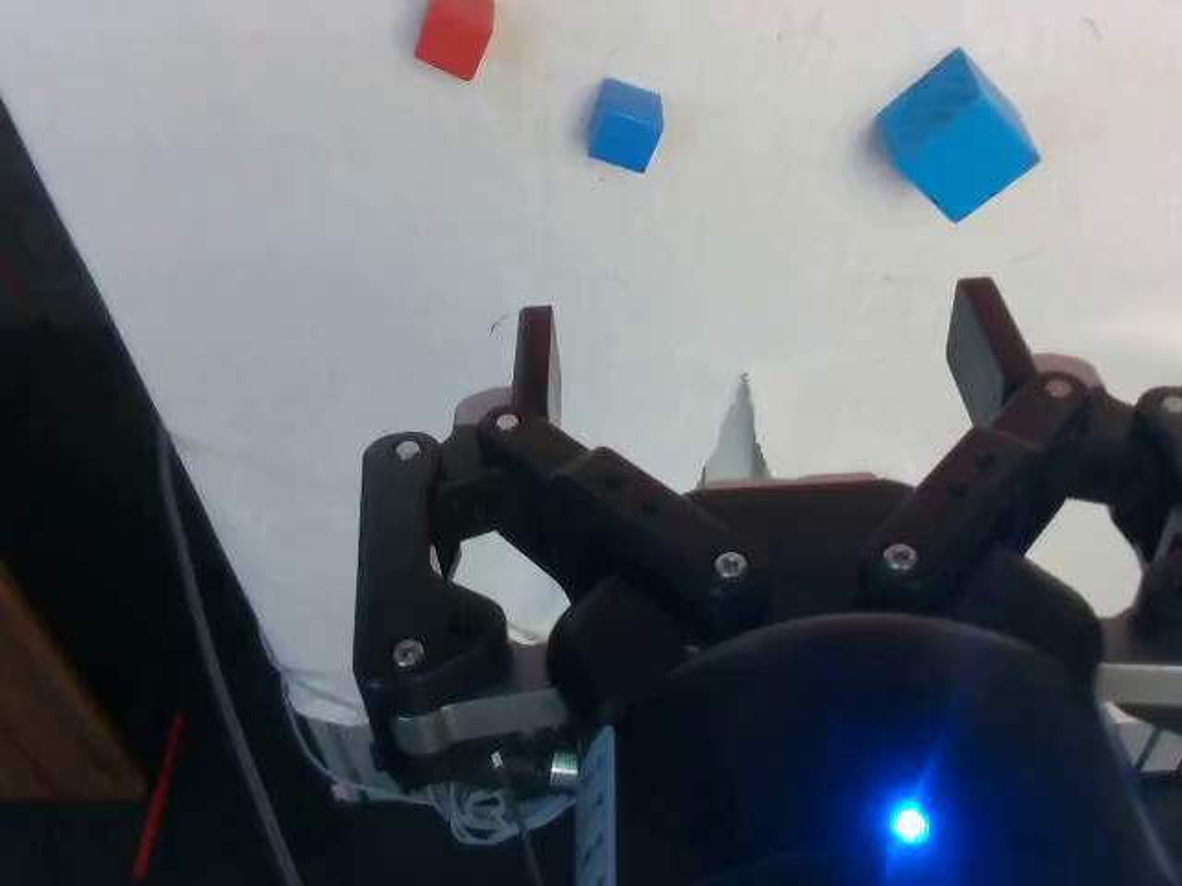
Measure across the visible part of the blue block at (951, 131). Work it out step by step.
True span: about 6.7 cm
Edge pixels: (912, 85), (1000, 190)
Span in the image = sqrt((1000 - 912)^2 + (190 - 85)^2) = 137 px
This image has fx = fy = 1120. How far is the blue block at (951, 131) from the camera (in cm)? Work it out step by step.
Depth = focal length * true span / span in the image = 1120 * 6.7 / 137 = 54.8 cm
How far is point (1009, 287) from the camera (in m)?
0.642
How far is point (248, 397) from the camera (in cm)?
70.5
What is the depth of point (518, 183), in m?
0.596
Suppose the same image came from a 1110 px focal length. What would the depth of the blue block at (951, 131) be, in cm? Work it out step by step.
Depth = focal length * true span / span in the image = 1110 * 6.7 / 137 = 54.3 cm
